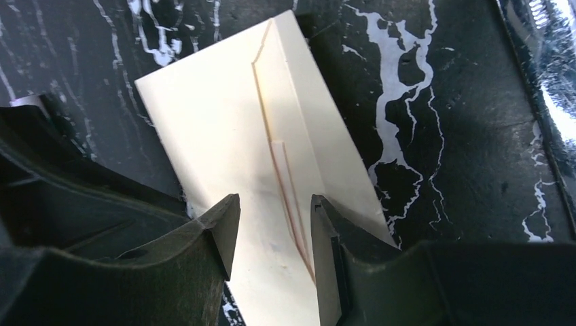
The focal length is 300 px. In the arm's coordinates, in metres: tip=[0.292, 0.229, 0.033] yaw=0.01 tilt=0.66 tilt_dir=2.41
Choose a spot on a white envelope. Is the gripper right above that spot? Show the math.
White envelope: at (253, 132)
Where the gripper would land: (288, 186)
Gap right in the image ≈ -0.021 m
Gap up in the image ≈ 0.028 m
Image right, in the arm's axes = (cos(yaw), sin(yaw)) = (cos(0.01), sin(0.01)) = (1.000, 0.010)
Image up, in the arm's axes = (-sin(yaw), cos(yaw)) = (-0.010, 1.000)
Move = gap right · image right + gap up · image up = -0.021 · (1.000, 0.010) + 0.028 · (-0.010, 1.000) = (-0.021, 0.028) m
Goal = tip + move = (0.292, 0.229) + (-0.021, 0.028) = (0.271, 0.257) m
Length of the move = √((-0.021)² + 0.028²) = 0.035 m
Lined up (within 0.02 m)? 0.035 ≥ 0.02, so no
